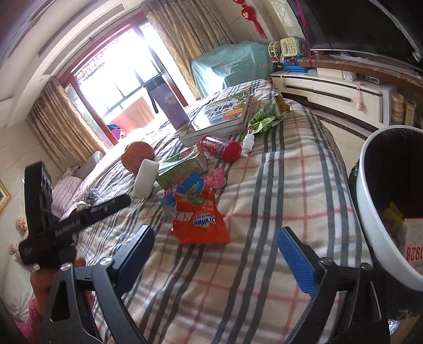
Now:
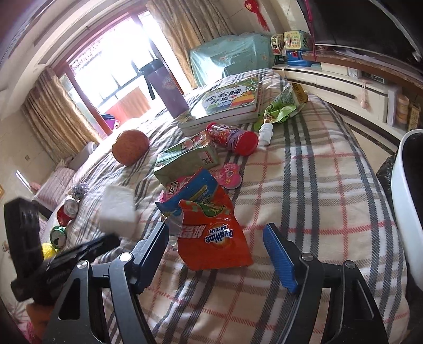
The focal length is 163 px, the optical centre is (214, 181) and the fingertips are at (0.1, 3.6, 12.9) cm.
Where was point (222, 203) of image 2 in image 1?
[207, 198]
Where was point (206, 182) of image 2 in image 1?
[195, 183]
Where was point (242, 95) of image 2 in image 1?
[233, 109]
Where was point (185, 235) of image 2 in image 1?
[178, 218]
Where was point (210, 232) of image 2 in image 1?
[197, 218]
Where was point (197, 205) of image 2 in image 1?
[186, 197]
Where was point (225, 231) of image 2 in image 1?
[209, 218]
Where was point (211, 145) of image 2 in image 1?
[201, 155]
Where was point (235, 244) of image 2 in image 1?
[216, 228]
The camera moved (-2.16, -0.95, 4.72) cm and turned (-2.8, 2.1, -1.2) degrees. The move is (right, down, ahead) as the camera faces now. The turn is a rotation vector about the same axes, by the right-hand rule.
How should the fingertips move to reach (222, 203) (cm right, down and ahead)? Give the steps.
In image 1: (207, 198)
Lens distortion: small
Without the rotation = (207, 198) rotated by (2.8, -2.1, 1.2) degrees = (201, 190)
Parallax in x = 201 - 222 = -21 px
Pixels from centre = 201 - 214 = -13 px
Depth = (focal length * move right - pixels from centre * move ahead) / parallax = (163 * (-2.16) - (-13) * 4.72) / (-21) = (-352.08 - (-61.36)) / (-21) = -290.72 / (-21) = 13.8 cm
Right of the camera = (x - centre x) * depth / focal length = (222 - 214) * 13.8 / 163 = 0.7 cm
Down from the camera = (y - centre y) * depth / focal length = (203 - 181) * 13.8 / 163 = 1.9 cm
Offset = (right, down, depth) - fingertips = (0.7, 1.9, 13.8) - (0.1, 3.6, 12.9) = (0.6, -1.7, 0.9) cm
Is that point where the fingertips would close? maybe
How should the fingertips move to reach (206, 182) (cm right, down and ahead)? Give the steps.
In image 1: (195, 183)
Lens distortion: small
Without the rotation = (195, 183) rotated by (2.8, -2.1, 1.2) degrees = (189, 175)
Parallax in x = 189 - 206 = -17 px
Pixels from centre = 189 - 214 = -25 px
Depth = (focal length * move right - pixels from centre * move ahead) / parallax = (163 * (-2.16) - (-25) * 4.72) / (-17) = (-352.08 - (-118)) / (-17) = -234.08 / (-17) = 13.8 cm
Right of the camera = (x - centre x) * depth / focal length = (206 - 214) * 13.8 / 163 = -0.7 cm
Down from the camera = (y - centre y) * depth / focal length = (182 - 181) * 13.8 / 163 = 0.1 cm
Offset = (right, down, depth) - fingertips = (-0.7, 0.1, 13.8) - (0.1, 3.6, 12.9) = (-0.8, -3.5, 0.9) cm
Is that point where the fingertips would close? no
